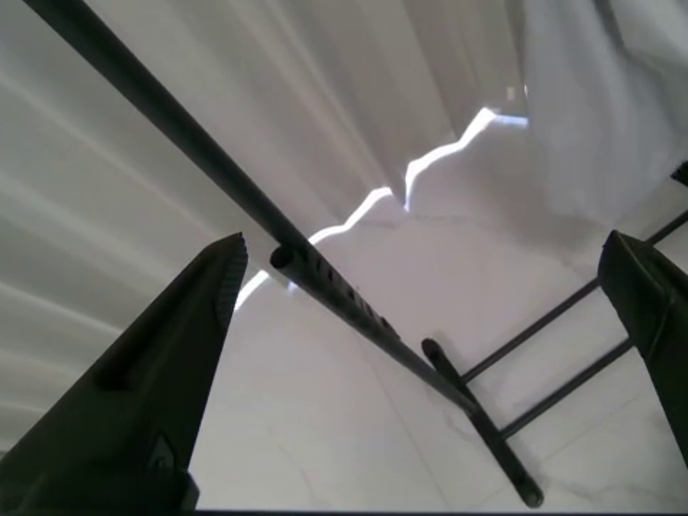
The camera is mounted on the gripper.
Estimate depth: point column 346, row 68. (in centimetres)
104.7 centimetres
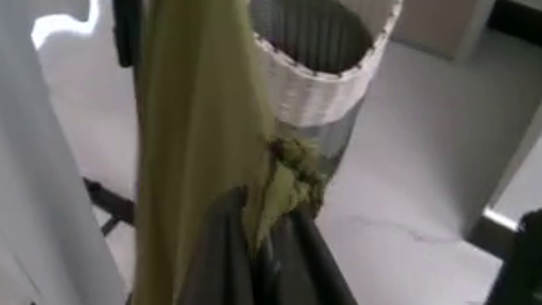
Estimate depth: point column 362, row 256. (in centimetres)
123.6 centimetres
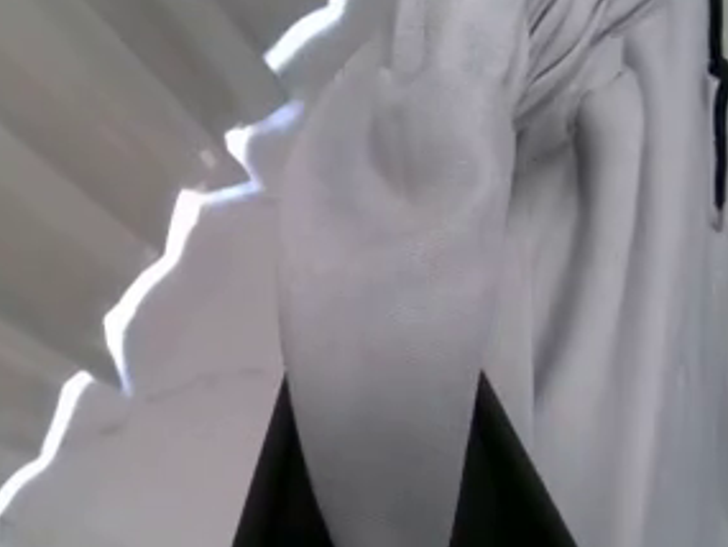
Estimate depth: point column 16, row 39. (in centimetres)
111.4 centimetres
